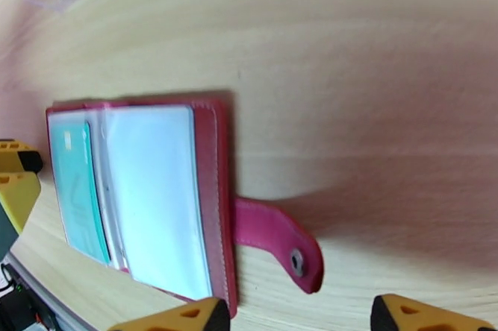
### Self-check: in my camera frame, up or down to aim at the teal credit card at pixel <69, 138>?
up

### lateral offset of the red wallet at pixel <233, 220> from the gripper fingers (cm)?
left: 2.9

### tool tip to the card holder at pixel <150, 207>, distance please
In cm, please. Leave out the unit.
9.0

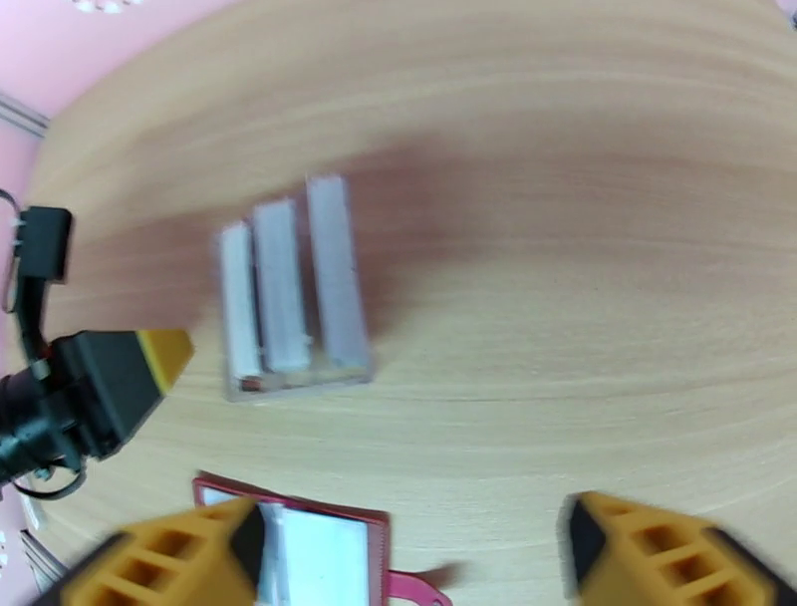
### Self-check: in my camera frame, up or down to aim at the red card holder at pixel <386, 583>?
down

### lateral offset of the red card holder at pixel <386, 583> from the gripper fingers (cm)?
left: 2.0

